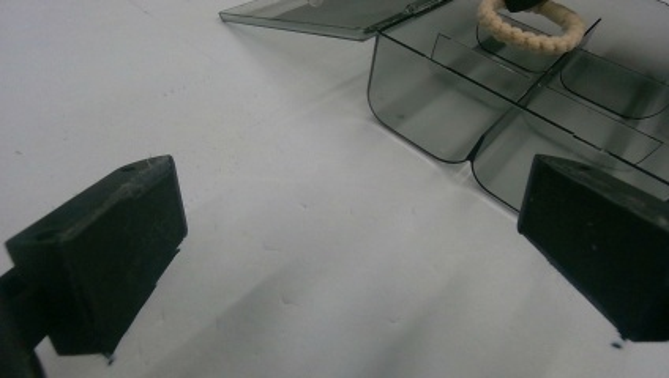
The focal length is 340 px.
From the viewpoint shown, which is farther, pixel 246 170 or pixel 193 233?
pixel 246 170

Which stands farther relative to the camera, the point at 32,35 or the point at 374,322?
the point at 32,35

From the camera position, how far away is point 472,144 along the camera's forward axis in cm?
17.5

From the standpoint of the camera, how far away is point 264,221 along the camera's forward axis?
13.5cm

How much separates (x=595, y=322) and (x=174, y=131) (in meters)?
0.19

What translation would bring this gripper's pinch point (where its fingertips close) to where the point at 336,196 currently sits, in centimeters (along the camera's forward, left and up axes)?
(3.8, 0.4, -0.8)

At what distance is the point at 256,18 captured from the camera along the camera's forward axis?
21.8 centimetres

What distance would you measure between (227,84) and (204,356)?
137 millimetres

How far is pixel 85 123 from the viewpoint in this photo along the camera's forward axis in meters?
0.15

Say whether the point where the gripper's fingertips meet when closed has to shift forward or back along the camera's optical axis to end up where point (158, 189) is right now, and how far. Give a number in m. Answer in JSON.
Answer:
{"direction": "back", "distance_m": 0.035}

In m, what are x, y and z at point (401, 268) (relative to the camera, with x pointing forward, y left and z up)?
(0.128, -0.025, -0.030)

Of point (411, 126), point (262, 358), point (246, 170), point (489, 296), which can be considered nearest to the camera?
point (262, 358)

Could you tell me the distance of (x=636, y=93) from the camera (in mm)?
226

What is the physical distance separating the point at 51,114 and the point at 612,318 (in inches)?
8.36

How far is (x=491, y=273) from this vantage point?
13.1cm

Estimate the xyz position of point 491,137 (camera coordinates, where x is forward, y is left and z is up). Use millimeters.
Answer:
(176, -81, 27)

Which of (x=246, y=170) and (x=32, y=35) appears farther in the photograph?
(x=32, y=35)

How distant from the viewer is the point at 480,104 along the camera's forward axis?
0.19m

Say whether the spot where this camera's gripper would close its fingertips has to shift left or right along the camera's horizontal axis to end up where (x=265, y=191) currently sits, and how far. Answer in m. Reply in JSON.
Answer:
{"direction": "left", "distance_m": 0.034}

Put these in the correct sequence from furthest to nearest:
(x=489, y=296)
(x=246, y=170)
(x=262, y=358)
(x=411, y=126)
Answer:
(x=411, y=126), (x=246, y=170), (x=489, y=296), (x=262, y=358)

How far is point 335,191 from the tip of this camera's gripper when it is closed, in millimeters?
41

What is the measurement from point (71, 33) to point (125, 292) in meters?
0.21

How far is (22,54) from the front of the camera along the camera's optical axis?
180mm

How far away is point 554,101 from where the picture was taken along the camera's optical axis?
20.9cm

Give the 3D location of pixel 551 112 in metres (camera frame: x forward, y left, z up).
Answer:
(0.202, -0.128, 0.046)

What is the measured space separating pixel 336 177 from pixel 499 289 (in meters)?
0.08

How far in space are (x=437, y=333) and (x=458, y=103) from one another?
127 mm
